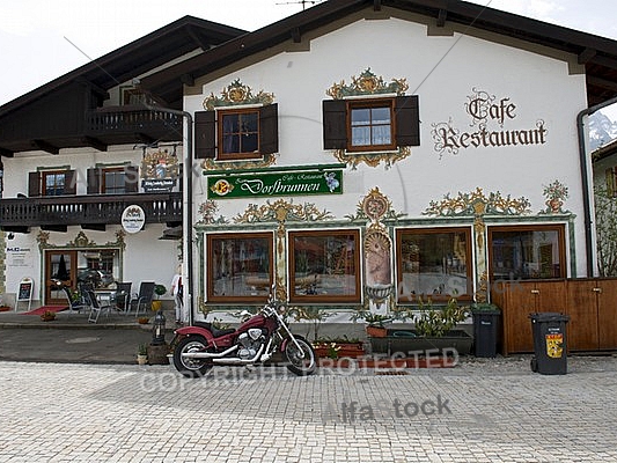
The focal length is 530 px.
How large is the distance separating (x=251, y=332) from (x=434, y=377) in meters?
2.83

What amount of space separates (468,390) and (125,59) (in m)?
14.2

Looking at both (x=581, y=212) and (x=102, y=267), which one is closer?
(x=581, y=212)

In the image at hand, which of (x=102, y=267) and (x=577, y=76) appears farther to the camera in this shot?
(x=102, y=267)

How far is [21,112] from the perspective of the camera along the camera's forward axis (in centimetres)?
1656

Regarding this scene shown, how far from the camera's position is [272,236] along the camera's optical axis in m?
11.6

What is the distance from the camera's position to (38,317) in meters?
15.3

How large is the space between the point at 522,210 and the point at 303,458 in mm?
8019

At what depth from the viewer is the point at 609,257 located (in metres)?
11.7

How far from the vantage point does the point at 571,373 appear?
8276mm

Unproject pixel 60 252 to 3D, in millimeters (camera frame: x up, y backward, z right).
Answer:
(-704, -17331, -8145)

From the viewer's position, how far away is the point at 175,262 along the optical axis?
53.7 ft

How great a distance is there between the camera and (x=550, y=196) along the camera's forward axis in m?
10.9

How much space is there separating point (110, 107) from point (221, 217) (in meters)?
6.71

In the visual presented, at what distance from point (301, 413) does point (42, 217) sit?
1307cm

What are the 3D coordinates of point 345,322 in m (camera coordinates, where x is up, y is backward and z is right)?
(-1.91, -11.26, 0.78)

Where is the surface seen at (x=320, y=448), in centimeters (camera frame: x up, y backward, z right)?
(-202, -496, 11)

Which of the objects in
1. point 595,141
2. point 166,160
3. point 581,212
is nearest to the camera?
point 581,212

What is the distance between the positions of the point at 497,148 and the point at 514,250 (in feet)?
6.95

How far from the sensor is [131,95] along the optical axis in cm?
1730

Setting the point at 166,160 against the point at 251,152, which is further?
the point at 166,160

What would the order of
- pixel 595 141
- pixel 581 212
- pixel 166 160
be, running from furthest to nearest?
pixel 595 141
pixel 166 160
pixel 581 212

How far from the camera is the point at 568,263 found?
10.7 meters
